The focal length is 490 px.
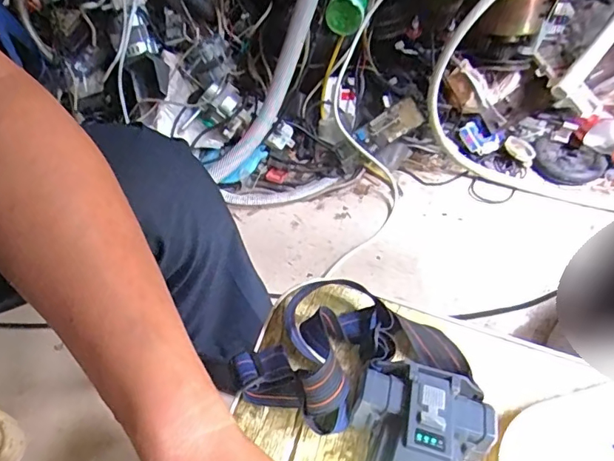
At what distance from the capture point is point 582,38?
1.027 m

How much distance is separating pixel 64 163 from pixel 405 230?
2.654ft

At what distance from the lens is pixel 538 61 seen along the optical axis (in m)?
0.997

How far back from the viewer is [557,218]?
1003mm

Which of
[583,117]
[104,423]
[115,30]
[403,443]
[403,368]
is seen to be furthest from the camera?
[583,117]

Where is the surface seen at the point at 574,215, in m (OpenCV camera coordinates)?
(0.508, -0.024, 1.008)

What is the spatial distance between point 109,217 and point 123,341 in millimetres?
75

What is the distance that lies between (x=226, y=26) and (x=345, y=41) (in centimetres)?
25.8

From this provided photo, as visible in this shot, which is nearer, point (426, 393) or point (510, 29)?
point (426, 393)

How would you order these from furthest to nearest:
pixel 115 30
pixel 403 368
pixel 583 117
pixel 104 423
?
pixel 583 117 → pixel 115 30 → pixel 104 423 → pixel 403 368

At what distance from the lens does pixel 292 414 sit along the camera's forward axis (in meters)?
0.283

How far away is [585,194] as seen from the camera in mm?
1039

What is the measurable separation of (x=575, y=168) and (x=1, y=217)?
1057 millimetres

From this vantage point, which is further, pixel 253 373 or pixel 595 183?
pixel 595 183

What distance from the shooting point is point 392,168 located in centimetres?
103.0

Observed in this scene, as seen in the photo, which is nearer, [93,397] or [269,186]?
[93,397]

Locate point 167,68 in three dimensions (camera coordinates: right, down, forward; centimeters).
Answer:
(-26.8, -30.8, 94.3)

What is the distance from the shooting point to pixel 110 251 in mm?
231

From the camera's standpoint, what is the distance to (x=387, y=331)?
11.55 inches

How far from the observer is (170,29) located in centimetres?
98.7

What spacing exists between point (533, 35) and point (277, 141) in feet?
1.630

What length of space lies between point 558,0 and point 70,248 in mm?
967

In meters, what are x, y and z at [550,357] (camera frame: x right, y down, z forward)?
(0.153, 0.081, 0.325)
